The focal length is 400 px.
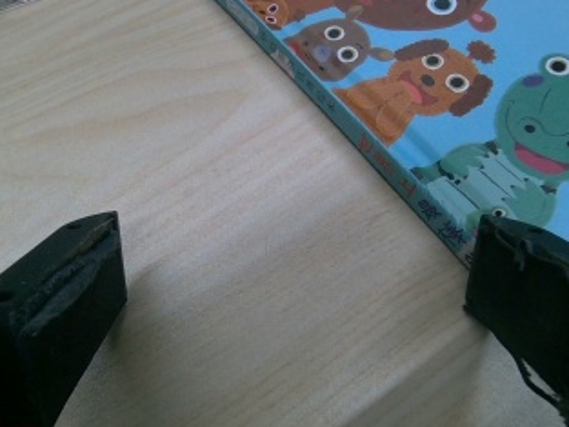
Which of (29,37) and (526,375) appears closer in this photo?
(526,375)

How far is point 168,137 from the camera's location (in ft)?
0.40

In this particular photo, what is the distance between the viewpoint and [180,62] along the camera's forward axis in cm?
13.5

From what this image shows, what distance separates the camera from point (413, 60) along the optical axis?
4.99 inches

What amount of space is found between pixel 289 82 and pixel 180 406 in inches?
3.97

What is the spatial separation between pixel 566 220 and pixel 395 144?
4.6 centimetres

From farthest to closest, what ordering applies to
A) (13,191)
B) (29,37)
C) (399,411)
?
1. (29,37)
2. (13,191)
3. (399,411)

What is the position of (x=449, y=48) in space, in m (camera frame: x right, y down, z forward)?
(0.054, -0.054, 0.132)

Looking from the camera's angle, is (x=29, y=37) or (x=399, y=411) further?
(x=29, y=37)

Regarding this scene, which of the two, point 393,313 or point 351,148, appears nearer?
point 393,313

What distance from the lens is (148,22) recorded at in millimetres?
144

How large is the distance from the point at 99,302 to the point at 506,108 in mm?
120

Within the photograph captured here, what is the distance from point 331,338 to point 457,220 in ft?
0.14

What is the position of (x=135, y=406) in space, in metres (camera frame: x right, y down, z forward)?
(-0.034, 0.044, 0.087)

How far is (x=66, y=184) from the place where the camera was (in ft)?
0.37

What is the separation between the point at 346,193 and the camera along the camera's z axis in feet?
0.37

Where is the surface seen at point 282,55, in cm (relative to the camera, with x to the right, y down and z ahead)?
(-0.1, -5.3, 13.3)

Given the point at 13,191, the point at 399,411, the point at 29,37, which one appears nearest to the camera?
the point at 399,411

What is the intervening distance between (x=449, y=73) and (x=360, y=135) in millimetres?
36

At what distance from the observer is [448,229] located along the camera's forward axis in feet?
0.35

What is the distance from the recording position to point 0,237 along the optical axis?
10.4 cm

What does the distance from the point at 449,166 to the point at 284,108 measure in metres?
0.05

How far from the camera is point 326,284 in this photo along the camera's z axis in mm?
102
